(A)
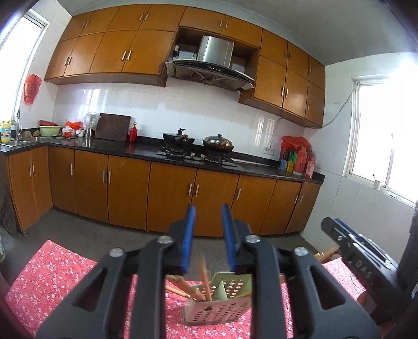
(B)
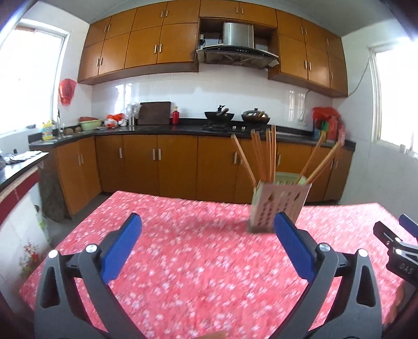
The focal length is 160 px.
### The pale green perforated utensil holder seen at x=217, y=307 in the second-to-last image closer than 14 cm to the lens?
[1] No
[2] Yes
1

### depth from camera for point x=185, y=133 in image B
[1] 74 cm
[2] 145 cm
2

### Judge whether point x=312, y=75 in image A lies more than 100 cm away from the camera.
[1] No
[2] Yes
2

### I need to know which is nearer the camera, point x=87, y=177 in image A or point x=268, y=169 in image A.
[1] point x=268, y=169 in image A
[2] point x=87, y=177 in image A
2

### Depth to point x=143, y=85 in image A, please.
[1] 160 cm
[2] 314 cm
1

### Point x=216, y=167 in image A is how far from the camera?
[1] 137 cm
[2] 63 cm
1

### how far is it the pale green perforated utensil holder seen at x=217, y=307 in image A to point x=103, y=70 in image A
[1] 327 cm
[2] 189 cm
2

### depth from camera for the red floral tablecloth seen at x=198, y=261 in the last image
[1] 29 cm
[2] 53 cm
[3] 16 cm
1

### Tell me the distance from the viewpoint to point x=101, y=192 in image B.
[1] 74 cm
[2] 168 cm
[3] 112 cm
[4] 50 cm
2

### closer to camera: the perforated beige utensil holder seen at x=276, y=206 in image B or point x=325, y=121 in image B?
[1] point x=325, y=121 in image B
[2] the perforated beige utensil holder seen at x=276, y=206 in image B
2

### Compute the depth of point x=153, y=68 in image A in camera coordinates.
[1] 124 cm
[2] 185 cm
1

